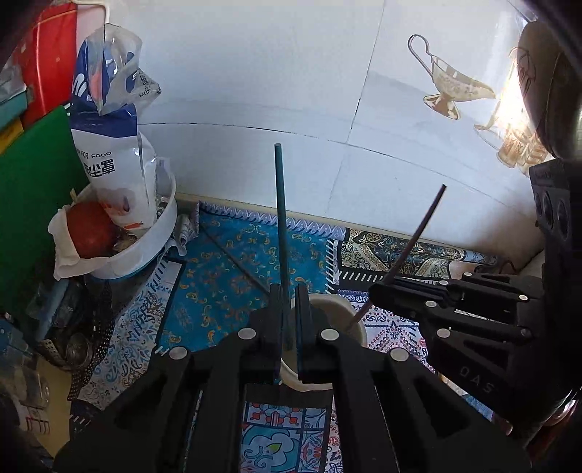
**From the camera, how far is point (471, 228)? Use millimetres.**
312 millimetres.

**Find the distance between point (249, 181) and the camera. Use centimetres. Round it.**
32 centimetres.

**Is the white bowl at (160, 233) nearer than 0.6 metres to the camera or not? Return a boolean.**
True

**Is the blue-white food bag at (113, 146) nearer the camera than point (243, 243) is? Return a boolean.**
True

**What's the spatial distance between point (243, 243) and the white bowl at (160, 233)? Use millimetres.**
139 millimetres.

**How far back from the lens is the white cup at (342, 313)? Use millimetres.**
206 millimetres.

